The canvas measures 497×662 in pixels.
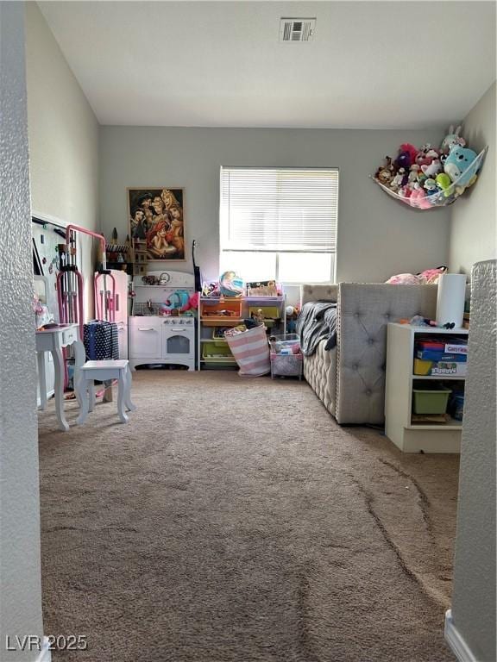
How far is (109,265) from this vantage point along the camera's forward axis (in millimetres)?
4848

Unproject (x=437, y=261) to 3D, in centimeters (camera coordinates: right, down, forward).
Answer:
(217, -80, 505)

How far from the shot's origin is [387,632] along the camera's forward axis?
110cm

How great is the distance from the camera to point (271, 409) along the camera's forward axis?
319cm

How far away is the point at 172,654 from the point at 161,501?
2.51ft

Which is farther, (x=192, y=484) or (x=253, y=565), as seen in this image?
(x=192, y=484)

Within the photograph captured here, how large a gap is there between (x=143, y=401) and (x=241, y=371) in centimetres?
137

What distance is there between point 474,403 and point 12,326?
1.01 meters

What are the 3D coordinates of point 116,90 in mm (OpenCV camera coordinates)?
(-1288, -2336, 4289)

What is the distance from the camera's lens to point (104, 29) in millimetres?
3393

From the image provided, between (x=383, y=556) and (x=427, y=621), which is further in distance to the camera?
(x=383, y=556)

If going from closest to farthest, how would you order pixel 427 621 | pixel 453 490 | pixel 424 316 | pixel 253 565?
pixel 427 621, pixel 253 565, pixel 453 490, pixel 424 316

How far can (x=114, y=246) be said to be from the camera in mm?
4816

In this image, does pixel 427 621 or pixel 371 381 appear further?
pixel 371 381

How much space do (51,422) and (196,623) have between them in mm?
2032

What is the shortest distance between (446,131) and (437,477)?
4.26 meters

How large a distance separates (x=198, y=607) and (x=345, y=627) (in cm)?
38

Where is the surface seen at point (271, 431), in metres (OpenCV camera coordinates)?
(0.14, 0.61, 2.69)

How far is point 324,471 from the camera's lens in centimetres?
208

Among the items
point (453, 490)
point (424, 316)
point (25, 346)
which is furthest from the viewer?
point (424, 316)

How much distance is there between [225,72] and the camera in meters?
3.94

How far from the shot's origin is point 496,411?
3.01ft

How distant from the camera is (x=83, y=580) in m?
1.28
